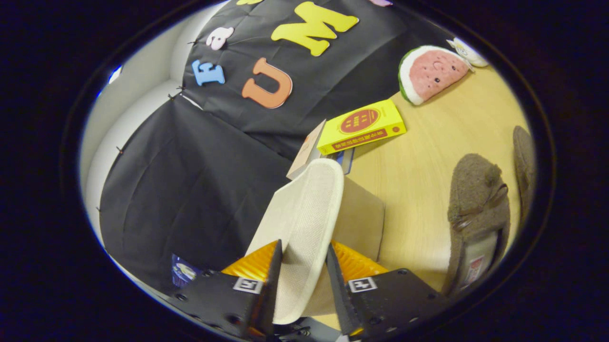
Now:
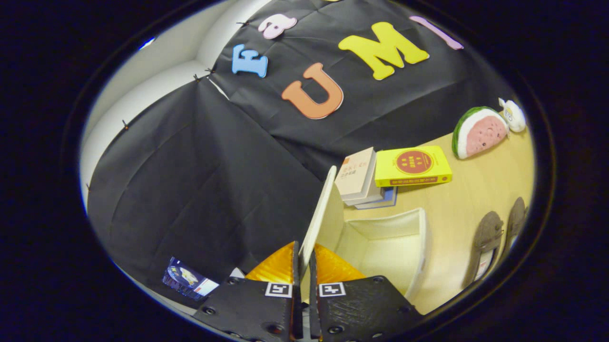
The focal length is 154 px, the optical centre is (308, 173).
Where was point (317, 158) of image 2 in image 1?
[290, 144]
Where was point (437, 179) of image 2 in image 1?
[386, 131]
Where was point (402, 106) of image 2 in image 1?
[349, 73]
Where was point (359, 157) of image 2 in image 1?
[315, 131]
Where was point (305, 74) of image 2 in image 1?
[254, 70]
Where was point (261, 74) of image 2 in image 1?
[221, 80]
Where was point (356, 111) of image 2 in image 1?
[307, 90]
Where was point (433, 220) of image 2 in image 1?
[390, 181]
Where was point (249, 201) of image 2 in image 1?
[234, 195]
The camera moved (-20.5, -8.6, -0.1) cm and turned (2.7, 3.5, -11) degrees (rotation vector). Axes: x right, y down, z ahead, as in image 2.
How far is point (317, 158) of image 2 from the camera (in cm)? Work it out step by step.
Same point in image 1: (290, 144)
Lens distortion: small
Without the rotation = (290, 144) rotated by (-2.7, -3.5, 11) degrees = (286, 147)
Disparity in x = 286 − 317 = -31 px
Pixels from centre = 286 − 308 = -22 px
Depth = (focal length × move right − pixels from centre × move ahead) / disparity = (154 × (-20.5) − (-22) × (-0.1)) / (-31) = (-3157 − 2.2) / (-31) = -3159.2 / (-31) = 101.9 cm
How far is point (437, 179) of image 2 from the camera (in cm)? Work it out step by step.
Same point in image 1: (386, 131)
Lens distortion: too large to triangulate
Depth ≈ 35.5 cm
